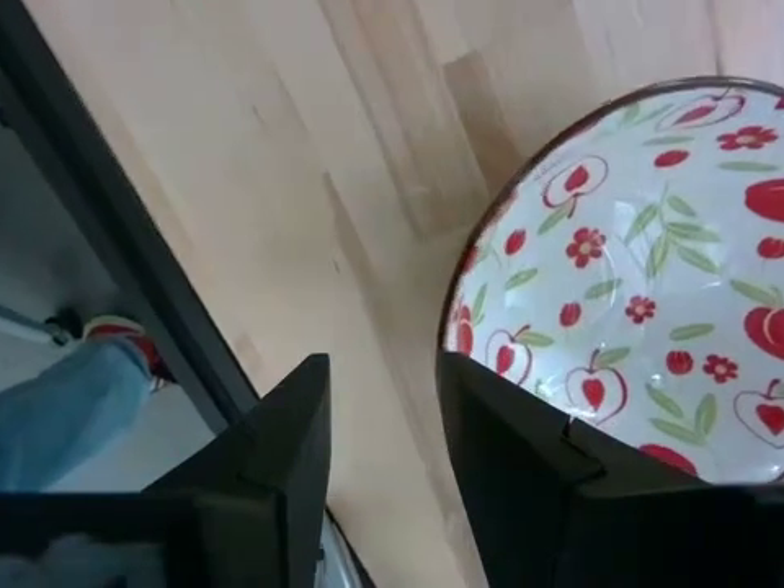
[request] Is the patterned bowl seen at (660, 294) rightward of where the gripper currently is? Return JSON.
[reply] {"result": true}
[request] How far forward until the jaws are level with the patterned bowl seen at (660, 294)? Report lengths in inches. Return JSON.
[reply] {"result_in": 2.8}
